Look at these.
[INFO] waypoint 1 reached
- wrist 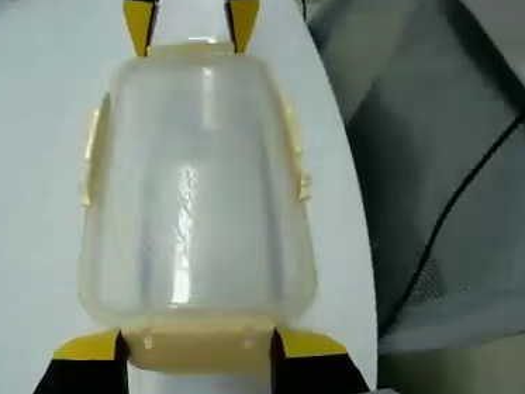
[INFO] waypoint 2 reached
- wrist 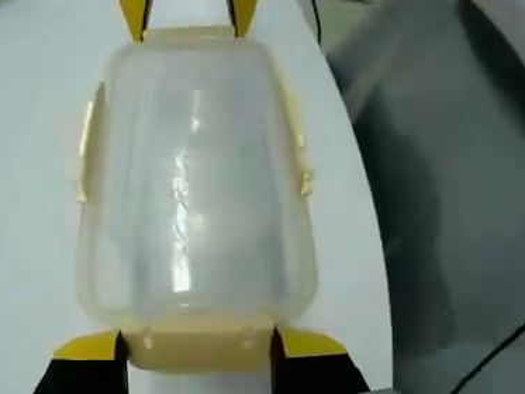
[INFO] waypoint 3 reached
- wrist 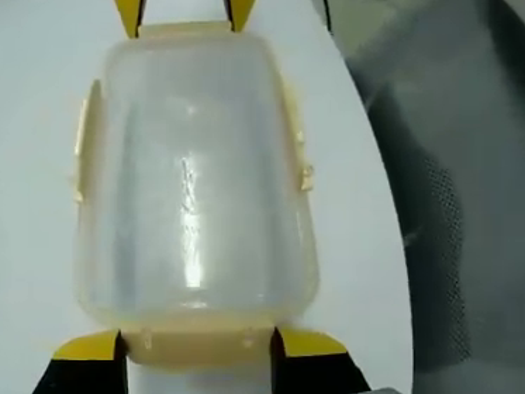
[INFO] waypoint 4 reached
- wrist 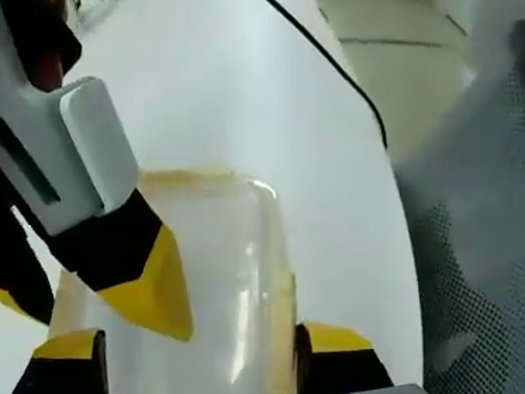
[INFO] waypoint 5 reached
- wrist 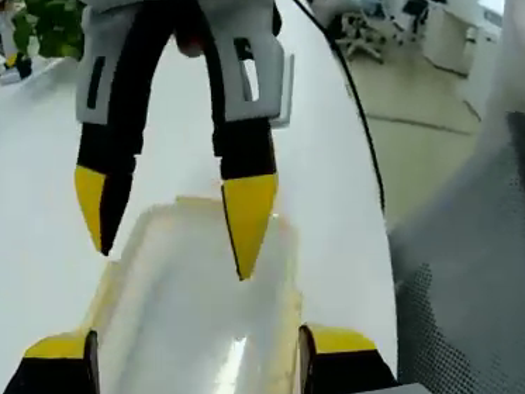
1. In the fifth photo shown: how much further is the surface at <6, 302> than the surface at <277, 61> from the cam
Around 84 mm.
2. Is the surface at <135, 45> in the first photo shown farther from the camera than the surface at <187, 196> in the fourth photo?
No.
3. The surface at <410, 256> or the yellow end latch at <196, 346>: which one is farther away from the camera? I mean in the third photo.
The surface at <410, 256>.
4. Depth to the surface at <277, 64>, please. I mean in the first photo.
Around 350 mm.
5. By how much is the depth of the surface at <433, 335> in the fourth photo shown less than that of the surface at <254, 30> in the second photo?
145 mm.
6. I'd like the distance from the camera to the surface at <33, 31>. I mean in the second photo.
Around 303 mm.
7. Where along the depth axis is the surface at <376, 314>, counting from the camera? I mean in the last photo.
Around 226 mm.
